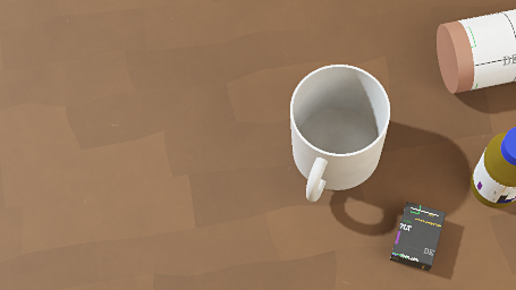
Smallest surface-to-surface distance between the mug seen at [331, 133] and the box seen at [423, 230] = 4.3cm
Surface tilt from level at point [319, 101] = 89°
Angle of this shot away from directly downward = 22°
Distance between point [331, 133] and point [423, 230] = 12.7cm
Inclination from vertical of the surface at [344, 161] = 1°
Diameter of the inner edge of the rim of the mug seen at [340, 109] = 7.9cm
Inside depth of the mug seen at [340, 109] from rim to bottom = 8.1cm
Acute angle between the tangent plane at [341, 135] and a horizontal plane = 0°
